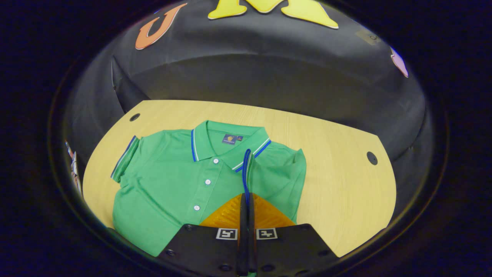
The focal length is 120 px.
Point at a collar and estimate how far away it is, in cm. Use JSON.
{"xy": [256, 141], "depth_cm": 25.8}
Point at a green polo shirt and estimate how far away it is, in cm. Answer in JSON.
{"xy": [180, 166], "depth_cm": 20.1}
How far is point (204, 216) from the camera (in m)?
0.14
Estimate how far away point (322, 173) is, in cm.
20.5
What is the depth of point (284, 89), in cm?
30.1
